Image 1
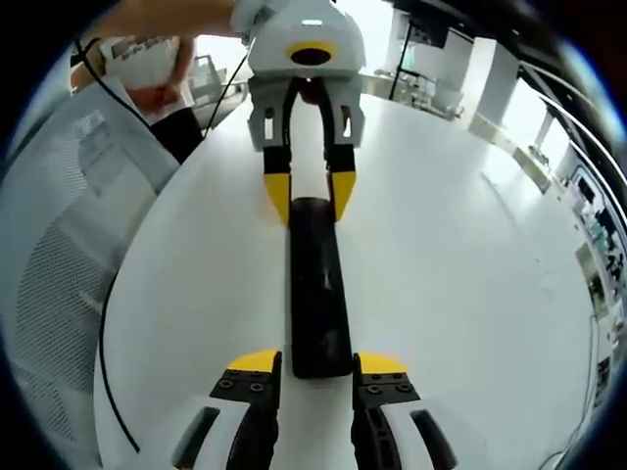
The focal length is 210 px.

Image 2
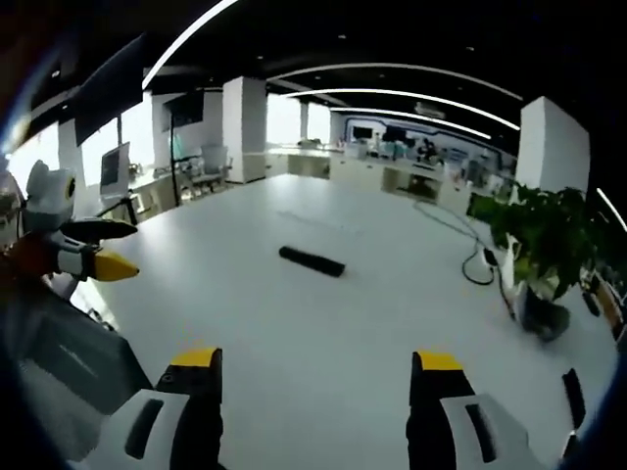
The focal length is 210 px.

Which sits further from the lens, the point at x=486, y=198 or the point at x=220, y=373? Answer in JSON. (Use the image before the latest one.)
{"answer": "point at x=486, y=198"}

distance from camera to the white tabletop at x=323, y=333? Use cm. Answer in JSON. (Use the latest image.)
{"answer_cm": 29.0}

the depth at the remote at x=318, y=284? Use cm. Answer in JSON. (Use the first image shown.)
{"answer_cm": 13.9}

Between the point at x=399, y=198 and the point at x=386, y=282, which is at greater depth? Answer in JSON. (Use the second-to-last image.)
{"answer": "point at x=399, y=198"}

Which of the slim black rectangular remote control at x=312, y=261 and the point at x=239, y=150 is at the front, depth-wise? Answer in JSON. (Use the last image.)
{"answer": "slim black rectangular remote control at x=312, y=261"}

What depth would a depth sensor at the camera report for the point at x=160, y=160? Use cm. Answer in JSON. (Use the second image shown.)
{"answer_cm": 275.1}

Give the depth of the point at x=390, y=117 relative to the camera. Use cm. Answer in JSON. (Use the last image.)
{"answer_cm": 467.0}

